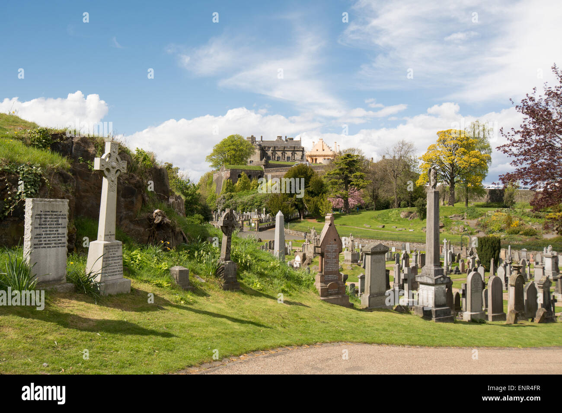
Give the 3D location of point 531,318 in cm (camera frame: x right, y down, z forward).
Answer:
(794, 356, 1207)

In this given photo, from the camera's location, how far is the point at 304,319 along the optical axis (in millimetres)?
9188

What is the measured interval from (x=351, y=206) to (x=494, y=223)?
26499 mm

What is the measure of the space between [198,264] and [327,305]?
404 centimetres

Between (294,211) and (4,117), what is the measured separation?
4244 centimetres

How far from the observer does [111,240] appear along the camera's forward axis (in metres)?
8.19

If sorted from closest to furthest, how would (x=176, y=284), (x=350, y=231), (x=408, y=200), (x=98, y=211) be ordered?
(x=176, y=284), (x=98, y=211), (x=350, y=231), (x=408, y=200)

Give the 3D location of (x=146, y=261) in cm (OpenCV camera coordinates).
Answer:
(-351, 144, 993)

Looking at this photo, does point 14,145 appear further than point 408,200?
No

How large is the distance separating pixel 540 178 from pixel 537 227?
10796 mm

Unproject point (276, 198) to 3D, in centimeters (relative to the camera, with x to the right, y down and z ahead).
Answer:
(-63, -118, 5312)

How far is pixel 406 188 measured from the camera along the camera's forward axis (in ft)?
184

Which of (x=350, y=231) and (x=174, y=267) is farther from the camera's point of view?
(x=350, y=231)

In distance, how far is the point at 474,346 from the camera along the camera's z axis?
8391mm

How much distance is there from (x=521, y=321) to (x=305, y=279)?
683cm

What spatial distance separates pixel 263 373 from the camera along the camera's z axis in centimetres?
544

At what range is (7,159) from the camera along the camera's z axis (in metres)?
9.04

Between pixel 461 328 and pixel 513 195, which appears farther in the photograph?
pixel 513 195

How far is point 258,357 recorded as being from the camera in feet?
20.3

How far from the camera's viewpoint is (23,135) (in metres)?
11.1

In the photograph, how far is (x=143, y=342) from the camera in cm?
583

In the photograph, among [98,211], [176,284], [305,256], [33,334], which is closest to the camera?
[33,334]

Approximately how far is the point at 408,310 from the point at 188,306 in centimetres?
721
